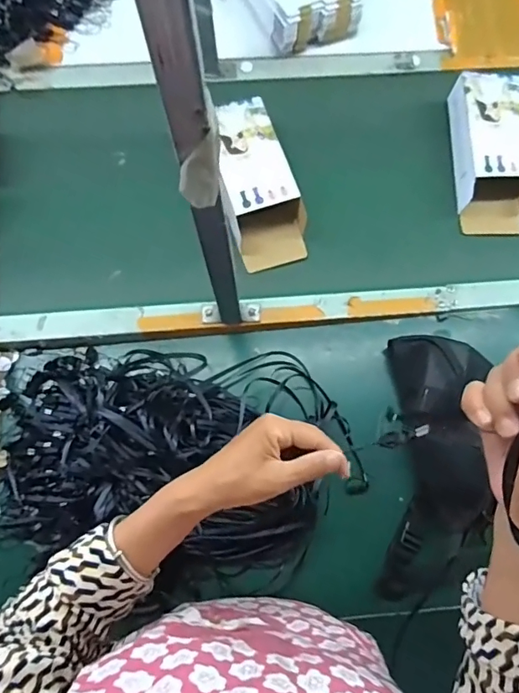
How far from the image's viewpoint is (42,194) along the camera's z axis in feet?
2.62

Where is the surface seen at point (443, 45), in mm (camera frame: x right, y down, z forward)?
(320, -511, 857)

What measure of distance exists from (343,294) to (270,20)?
49.0 centimetres

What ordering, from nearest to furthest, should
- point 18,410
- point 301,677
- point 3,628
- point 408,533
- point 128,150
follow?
1. point 301,677
2. point 3,628
3. point 408,533
4. point 18,410
5. point 128,150

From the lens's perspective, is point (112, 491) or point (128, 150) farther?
point (128, 150)

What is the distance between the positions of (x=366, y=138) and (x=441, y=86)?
166 millimetres

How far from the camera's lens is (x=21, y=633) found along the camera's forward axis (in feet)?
1.12

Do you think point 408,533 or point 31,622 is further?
point 408,533

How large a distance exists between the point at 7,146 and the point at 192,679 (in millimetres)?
827

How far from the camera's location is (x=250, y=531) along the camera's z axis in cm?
58.3

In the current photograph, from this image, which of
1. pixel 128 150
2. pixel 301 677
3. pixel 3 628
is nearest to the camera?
pixel 301 677

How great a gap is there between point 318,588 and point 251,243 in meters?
0.48

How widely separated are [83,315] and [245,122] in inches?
14.72

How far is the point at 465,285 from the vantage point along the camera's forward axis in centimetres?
70.3

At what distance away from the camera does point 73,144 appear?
32.42 inches

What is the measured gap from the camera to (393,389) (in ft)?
2.14

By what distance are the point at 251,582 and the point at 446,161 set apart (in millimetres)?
703

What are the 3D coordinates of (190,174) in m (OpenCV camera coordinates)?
(-0.053, -0.134, 0.400)

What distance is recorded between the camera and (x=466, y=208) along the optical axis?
2.416ft

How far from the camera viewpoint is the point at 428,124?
81.2 cm

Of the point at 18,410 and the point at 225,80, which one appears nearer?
the point at 18,410

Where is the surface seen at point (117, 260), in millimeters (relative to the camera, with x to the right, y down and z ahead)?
(-218, -131, 785)

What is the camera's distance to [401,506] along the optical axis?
0.60 m
